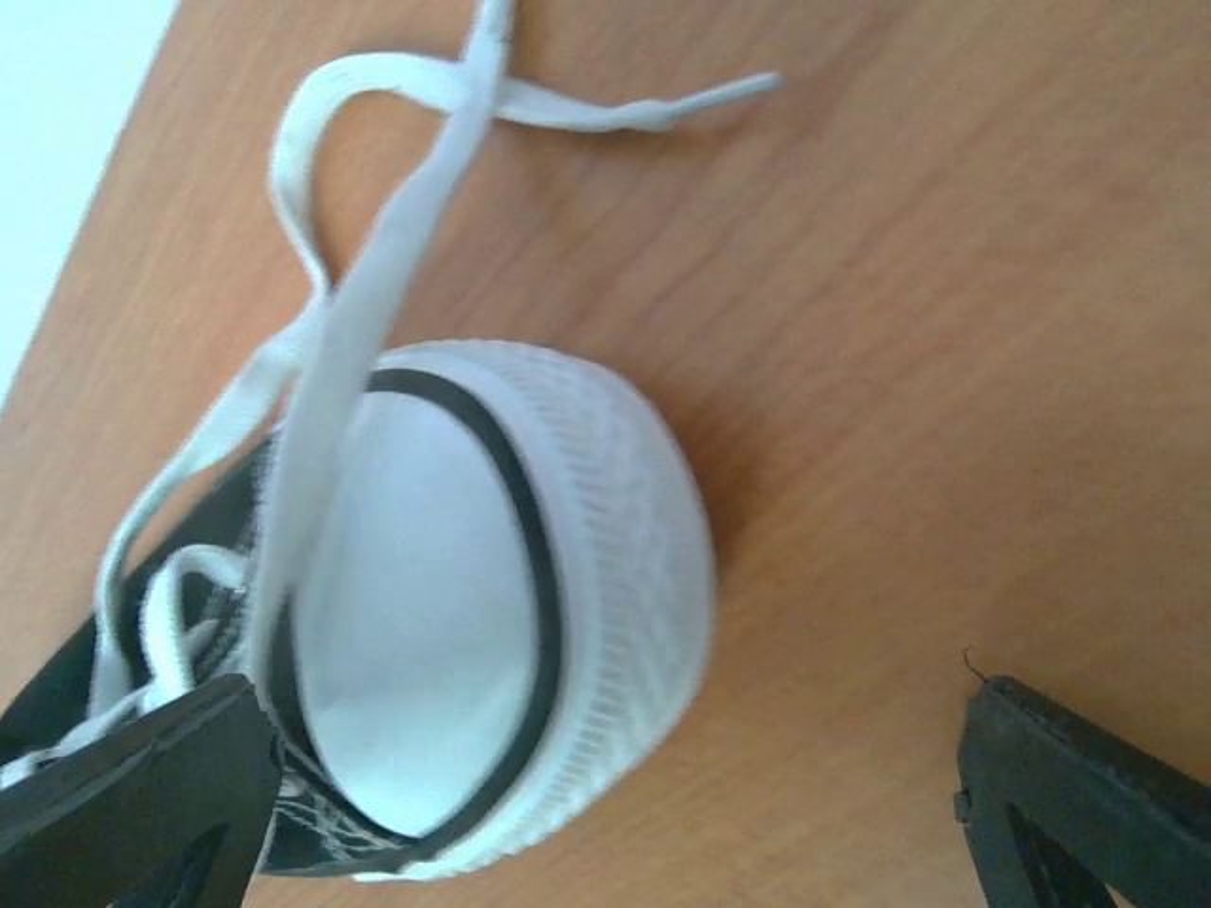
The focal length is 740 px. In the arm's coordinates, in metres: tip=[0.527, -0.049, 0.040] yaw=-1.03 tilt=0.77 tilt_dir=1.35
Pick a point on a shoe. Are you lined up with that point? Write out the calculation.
Shoe: pixel (451, 568)
Spot straight below the gripper: (614, 715)
Gap right in the picture: about -0.013 m
Gap up in the picture: about 0.019 m
Picture right, in the arm's axes = (cos(yaw), sin(yaw)) = (cos(-1.03), sin(-1.03)) = (0.515, -0.857)
Picture up, in the arm's axes = (-sin(yaw), cos(yaw)) = (0.857, 0.515)
Move = gap right * picture right + gap up * picture up = -0.013 * (0.515, -0.857) + 0.019 * (0.857, 0.515) = (0.010, 0.021) m
New position = tip + move = (0.527, -0.049) + (0.010, 0.021) = (0.537, -0.028) m
Length of the move = sqrt(0.010^2 + 0.021^2) = 0.023 m
Lined up (within 0.02 m)? 0.023 >= 0.02, so no
